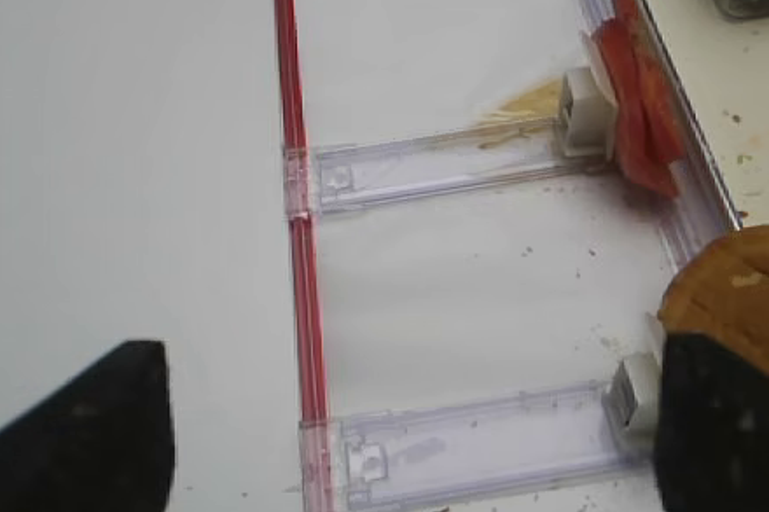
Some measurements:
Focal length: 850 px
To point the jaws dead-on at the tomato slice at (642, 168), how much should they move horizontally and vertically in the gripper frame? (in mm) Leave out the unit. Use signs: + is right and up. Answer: 101, -51
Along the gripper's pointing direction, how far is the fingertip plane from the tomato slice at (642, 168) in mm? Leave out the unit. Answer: 240
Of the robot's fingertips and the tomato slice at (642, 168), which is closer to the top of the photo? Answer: the tomato slice at (642, 168)
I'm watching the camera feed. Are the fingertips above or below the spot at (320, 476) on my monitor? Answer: above
